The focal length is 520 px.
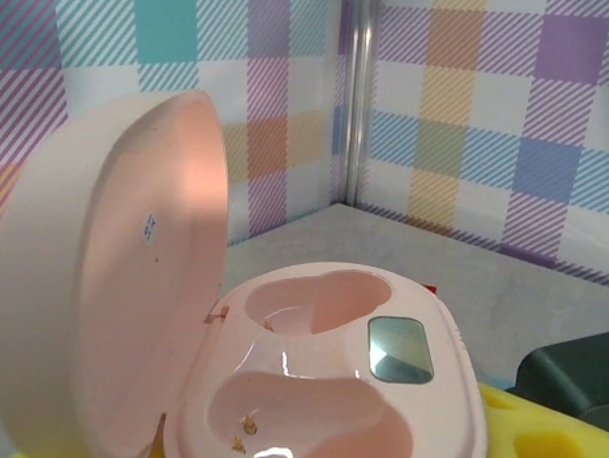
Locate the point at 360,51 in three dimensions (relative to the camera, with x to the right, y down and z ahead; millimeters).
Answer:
(96, -306, 886)

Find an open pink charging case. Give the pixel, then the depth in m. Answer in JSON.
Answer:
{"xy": [332, 420], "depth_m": 0.065}

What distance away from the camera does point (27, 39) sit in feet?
1.624

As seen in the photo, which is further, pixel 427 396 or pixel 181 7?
pixel 181 7

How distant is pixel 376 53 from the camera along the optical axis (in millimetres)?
896

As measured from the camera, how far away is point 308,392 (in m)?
0.067

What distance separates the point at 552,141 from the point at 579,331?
1.005ft

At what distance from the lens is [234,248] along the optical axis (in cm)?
74.5

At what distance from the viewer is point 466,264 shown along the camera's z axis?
0.729 metres

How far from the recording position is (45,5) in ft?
1.640

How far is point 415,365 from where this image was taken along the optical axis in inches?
2.74

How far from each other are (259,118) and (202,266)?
0.700 metres

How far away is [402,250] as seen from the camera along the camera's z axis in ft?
2.506

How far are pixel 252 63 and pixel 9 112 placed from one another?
1.095 ft

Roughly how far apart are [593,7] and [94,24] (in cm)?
62.7

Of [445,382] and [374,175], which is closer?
[445,382]

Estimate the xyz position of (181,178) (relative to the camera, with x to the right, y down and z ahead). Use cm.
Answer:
(-2.0, -0.8, 8.5)

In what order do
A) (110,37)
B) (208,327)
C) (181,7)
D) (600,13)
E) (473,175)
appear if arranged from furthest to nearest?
(473,175) → (600,13) → (181,7) → (110,37) → (208,327)
